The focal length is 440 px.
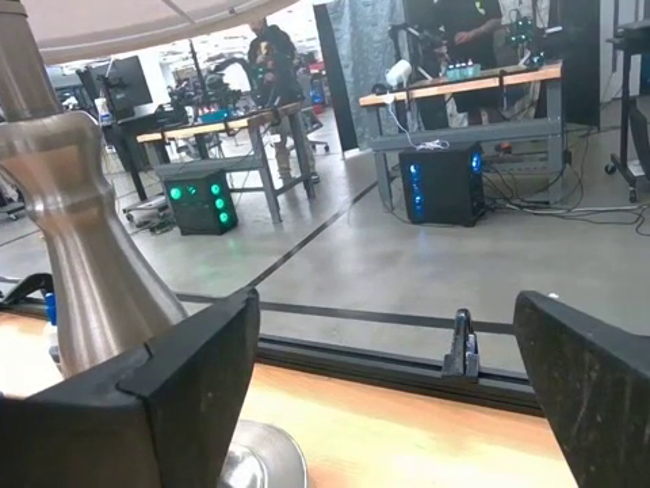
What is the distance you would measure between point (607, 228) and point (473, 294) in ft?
2.70

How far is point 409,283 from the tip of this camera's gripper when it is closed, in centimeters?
175.4

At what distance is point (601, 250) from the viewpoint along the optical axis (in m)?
1.76

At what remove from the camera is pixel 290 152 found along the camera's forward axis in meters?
3.44

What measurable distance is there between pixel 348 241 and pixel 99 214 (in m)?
2.22

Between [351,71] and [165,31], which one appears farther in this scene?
[351,71]

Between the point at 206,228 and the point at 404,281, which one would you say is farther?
the point at 206,228

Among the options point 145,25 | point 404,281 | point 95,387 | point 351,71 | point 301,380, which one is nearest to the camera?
point 95,387

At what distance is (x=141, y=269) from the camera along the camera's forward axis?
0.19 meters

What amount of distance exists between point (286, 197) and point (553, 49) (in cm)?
207.2

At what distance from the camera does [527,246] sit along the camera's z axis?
1.92 metres

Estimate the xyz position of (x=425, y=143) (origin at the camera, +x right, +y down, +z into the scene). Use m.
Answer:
(0.580, -0.577, 2.486)

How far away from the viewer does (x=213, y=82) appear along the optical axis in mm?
3060

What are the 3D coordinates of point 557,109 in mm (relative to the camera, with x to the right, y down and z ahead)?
(1145, -664, 2091)

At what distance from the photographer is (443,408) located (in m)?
0.33

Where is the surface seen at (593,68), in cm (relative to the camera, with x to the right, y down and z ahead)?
(161.9, -105.6, 253.5)

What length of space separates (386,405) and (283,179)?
126.80 inches

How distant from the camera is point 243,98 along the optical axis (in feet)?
10.16

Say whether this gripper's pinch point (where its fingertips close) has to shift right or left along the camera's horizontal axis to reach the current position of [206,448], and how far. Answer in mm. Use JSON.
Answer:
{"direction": "left", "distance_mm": 38}

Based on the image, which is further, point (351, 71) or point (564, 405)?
point (351, 71)

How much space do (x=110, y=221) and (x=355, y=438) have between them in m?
0.23

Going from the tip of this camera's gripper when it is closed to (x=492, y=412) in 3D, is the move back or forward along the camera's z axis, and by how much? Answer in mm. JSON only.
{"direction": "forward", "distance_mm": 205}

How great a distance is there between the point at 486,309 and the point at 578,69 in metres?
1.81

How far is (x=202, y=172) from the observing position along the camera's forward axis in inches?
115.28

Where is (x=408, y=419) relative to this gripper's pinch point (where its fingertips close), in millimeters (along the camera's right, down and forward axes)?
(46, 113, 218)

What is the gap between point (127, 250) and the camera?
0.631 ft

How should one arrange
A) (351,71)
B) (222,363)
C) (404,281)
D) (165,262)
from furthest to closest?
(351,71) > (165,262) > (404,281) > (222,363)
